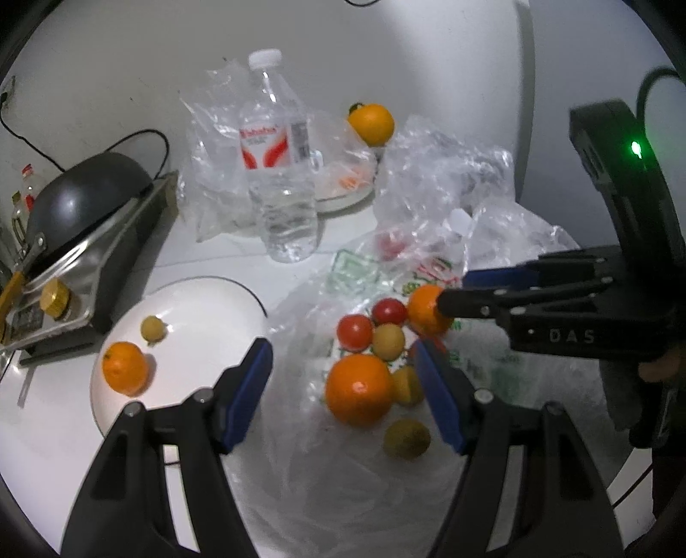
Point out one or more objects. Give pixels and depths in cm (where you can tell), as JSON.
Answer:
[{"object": "worktop", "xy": [52, 429]}, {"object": "bigger orange", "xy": [359, 389], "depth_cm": 13.1}, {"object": "black pan", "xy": [86, 193]}]

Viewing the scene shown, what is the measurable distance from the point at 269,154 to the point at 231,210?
0.149 meters

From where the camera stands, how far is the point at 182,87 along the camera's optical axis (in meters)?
0.361

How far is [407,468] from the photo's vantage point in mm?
121

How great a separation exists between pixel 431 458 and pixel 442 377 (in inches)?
3.36

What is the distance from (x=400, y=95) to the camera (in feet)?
1.639

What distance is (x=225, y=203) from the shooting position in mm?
317

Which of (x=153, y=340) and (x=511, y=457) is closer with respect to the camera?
(x=511, y=457)

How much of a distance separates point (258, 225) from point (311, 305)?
0.132m

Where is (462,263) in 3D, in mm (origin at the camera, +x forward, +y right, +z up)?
(214, 107, 12)

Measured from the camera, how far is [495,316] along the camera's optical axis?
123 mm

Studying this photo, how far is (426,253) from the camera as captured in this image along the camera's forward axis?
0.711 feet

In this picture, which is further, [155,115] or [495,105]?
[495,105]

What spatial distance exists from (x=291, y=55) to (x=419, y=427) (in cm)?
62.1

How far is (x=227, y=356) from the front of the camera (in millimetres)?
188

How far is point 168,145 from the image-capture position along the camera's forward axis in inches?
16.81

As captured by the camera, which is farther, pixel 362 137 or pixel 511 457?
pixel 362 137

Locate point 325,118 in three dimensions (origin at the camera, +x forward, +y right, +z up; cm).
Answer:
(30.7, -2.1, 21.4)
